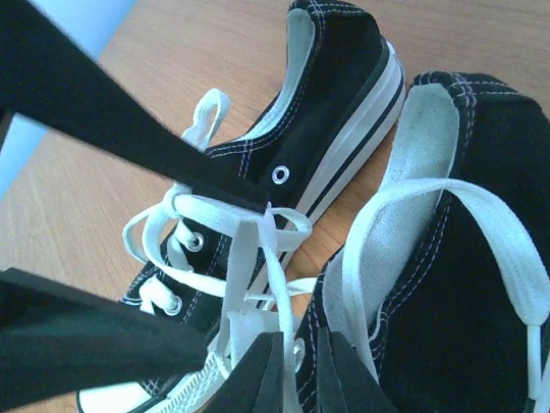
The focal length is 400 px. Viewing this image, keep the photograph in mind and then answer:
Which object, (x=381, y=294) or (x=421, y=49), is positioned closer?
(x=381, y=294)

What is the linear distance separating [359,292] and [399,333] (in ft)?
0.095

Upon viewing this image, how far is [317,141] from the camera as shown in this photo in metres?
0.187

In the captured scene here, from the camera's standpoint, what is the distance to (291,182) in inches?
7.35

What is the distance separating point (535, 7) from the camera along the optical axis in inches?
6.92

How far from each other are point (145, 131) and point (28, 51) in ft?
0.079

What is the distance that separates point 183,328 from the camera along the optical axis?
12.3 centimetres

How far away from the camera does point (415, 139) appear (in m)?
0.121

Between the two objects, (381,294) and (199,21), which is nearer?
(381,294)

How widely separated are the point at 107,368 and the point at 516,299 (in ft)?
0.352

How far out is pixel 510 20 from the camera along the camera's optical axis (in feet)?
0.595

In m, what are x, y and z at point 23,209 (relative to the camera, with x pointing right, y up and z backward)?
(-0.332, -0.004, -0.540)

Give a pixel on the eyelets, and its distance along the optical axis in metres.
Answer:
(280, 174), 0.189 metres

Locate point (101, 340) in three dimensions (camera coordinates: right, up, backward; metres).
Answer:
(-0.043, -0.033, -0.100)

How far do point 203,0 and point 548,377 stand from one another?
0.452 m

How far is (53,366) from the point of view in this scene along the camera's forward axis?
86 mm

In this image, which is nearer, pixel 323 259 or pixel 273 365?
pixel 273 365

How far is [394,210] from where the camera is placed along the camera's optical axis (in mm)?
116
